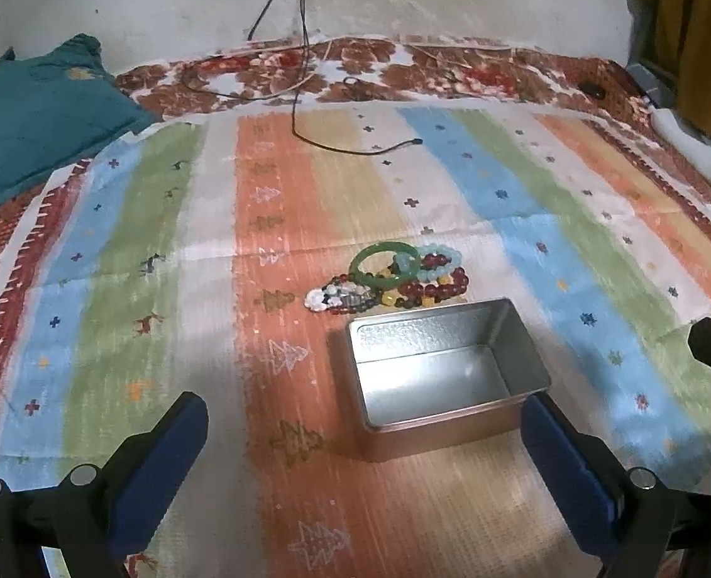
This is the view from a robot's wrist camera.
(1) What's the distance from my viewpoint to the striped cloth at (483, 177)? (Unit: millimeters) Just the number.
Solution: 566
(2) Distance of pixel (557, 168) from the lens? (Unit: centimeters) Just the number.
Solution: 61.8
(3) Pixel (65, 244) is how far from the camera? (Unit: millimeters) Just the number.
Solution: 436
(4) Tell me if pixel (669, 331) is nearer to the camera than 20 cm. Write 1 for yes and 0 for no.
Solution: 0
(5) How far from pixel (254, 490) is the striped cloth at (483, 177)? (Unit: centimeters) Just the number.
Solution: 52.8
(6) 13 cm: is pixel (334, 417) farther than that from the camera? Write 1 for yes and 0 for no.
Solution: 1
